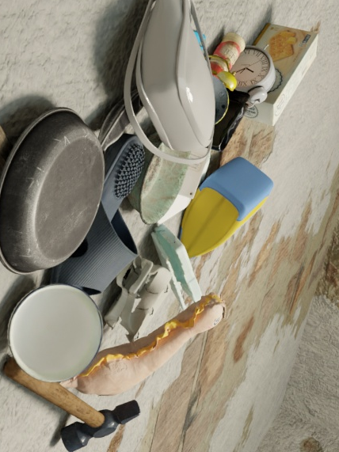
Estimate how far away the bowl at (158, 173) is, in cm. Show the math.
Edge pixels: (169, 149), (145, 223)
Actual span across the view ≈ 11.7 cm
Span in the image = √((169 − 145)² + (223 − 149)²) = 78 px
Focal length ≈ 730 px
Depth = focal length × actual span ÷ span in the image = 730 × 11.7 ÷ 78 = 109.5 cm
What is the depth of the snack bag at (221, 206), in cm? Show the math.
Edge pixels: (183, 245), (259, 169)
Actual span across the view ≈ 20.5 cm
Span in the image = √((259 − 183)² + (245 − 169)²) = 107 px
Depth = focal length × actual span ÷ span in the image = 730 × 20.5 ÷ 107 = 139.9 cm
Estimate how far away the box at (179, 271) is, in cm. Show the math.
Edge pixels: (160, 224), (192, 302)
Actual span across the view ≈ 14.9 cm
Span in the image = √((192 − 160)² + (302 − 224)²) = 84 px
Depth = focal length × actual span ÷ span in the image = 730 × 14.9 ÷ 84 = 129.5 cm
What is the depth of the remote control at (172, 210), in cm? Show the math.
Edge pixels: (156, 223), (193, 195)
Actual span across the view ≈ 7.9 cm
Span in the image = √((193 − 156)² + (223 − 195)²) = 46 px
Depth = focal length × actual span ÷ span in the image = 730 × 7.9 ÷ 46 = 125.4 cm
